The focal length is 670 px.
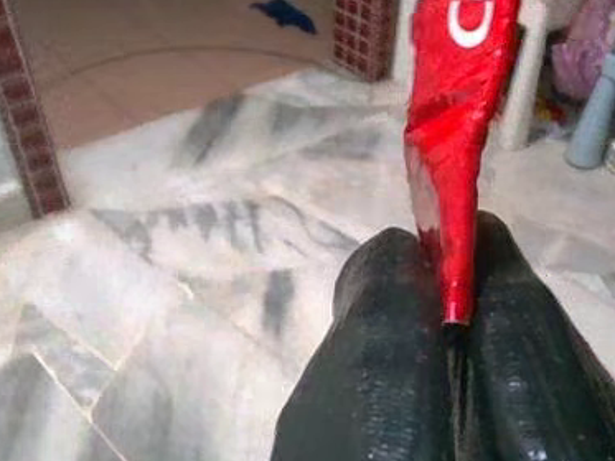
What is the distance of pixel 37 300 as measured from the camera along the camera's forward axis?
1223mm

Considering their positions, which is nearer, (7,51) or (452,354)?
(452,354)

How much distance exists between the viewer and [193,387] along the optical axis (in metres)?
1.080

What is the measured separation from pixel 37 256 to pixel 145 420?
0.446m

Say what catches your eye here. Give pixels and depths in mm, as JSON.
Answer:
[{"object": "red Colgate tube", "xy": [475, 10], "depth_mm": 80}]

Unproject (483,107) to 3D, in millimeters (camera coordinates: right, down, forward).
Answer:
(20, -14, 75)

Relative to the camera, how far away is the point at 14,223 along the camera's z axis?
4.463 ft

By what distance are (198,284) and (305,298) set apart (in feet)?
0.650

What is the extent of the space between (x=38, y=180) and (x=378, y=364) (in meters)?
1.381

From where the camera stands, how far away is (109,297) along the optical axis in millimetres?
1228

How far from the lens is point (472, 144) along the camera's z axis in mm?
74

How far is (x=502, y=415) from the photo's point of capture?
0.196 ft

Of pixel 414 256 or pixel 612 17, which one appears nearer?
pixel 414 256

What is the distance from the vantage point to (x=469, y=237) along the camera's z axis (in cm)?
7.2

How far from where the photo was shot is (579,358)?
0.063 m

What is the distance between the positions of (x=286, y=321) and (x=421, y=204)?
111.0cm

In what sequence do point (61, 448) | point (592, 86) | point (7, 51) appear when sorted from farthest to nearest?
point (592, 86) → point (7, 51) → point (61, 448)

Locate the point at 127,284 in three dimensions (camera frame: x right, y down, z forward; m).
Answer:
(-0.320, 0.097, 1.252)
